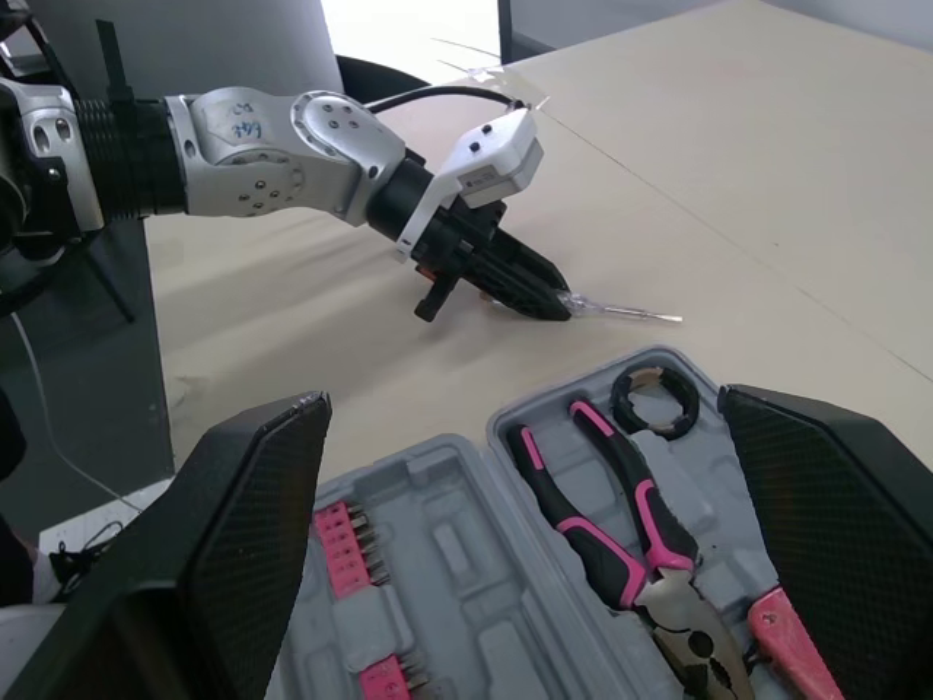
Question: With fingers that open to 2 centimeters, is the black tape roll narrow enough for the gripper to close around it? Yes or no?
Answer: no

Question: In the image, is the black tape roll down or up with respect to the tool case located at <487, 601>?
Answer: up

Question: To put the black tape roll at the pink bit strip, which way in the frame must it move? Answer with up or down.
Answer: down

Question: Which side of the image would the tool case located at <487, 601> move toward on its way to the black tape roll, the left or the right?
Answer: right

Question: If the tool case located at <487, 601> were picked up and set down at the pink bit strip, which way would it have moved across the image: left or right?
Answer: right

